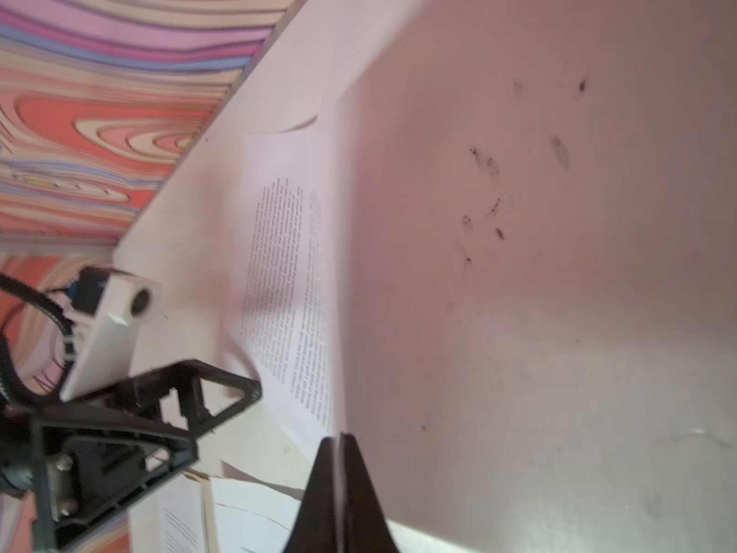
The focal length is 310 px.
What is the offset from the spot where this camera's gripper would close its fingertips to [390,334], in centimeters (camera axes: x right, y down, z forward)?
(2.2, -2.0, 8.3)

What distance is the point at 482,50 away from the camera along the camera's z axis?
0.14 metres

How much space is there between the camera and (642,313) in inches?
4.46

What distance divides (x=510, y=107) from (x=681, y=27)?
48 millimetres

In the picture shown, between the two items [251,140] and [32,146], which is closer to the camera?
[251,140]

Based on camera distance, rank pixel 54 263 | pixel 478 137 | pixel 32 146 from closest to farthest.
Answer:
pixel 478 137 → pixel 32 146 → pixel 54 263

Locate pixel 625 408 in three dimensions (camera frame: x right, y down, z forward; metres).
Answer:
(0.087, 0.042, 0.116)

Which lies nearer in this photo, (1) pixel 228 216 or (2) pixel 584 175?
(2) pixel 584 175

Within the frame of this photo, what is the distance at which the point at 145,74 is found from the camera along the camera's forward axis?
0.29m

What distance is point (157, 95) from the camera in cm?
31.6

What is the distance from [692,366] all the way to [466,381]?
0.07 metres

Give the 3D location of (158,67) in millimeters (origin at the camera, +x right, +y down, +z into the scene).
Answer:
(-207, -194, 284)

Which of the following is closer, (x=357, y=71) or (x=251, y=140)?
(x=357, y=71)

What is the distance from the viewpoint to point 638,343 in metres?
0.11

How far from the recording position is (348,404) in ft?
0.64

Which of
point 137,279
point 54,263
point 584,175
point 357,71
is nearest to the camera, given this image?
point 584,175

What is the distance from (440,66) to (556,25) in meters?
0.05

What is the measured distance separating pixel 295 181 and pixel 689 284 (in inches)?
8.16

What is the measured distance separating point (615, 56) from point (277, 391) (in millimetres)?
257

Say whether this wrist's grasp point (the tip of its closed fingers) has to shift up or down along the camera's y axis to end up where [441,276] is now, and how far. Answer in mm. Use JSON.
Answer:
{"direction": "up", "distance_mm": 50}

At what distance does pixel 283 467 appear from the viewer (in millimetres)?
240

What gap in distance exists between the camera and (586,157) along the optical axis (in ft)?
0.40

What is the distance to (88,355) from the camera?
19.4 cm

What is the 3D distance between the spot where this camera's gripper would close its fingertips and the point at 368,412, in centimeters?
9.7

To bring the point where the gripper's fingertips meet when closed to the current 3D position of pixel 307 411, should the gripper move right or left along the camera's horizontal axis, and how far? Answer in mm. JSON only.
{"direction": "left", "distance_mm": 34}

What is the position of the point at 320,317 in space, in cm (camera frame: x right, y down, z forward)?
(-3.4, 2.6, 21.2)

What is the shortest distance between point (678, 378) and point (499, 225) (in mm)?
73
